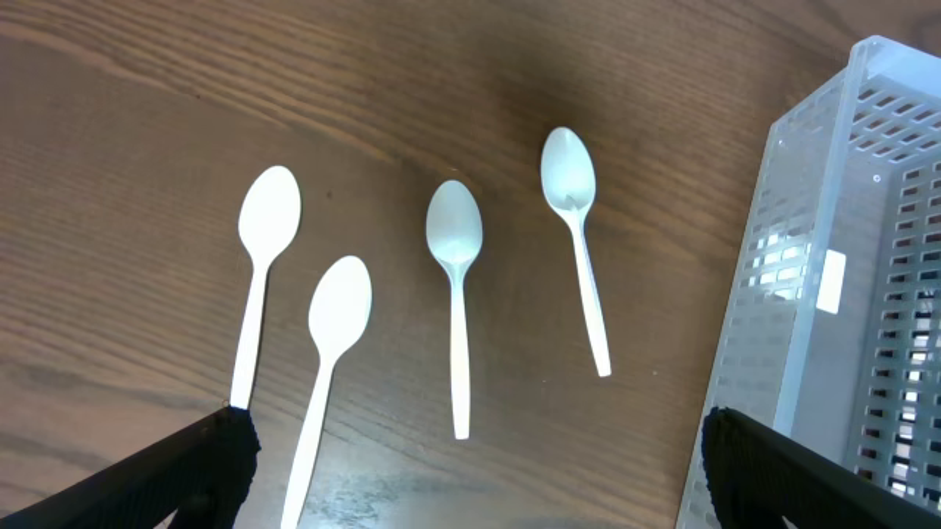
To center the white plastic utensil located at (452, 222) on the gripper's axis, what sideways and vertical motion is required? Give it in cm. To center the white plastic utensil located at (452, 222) on the tool axis, the gripper moves 1.4 cm to the left and 4.2 cm down.
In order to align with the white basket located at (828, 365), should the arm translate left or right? Going by the photo, right.
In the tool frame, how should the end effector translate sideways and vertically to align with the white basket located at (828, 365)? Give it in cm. To center the white basket located at (828, 365) on the tool axis, the gripper moves 24.8 cm to the right and 13.6 cm down.
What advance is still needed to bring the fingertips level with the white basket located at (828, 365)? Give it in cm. The white basket located at (828, 365) is 19.6 cm ahead.
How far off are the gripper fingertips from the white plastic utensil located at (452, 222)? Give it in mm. The fingertips are 231 mm from the white plastic utensil located at (452, 222).
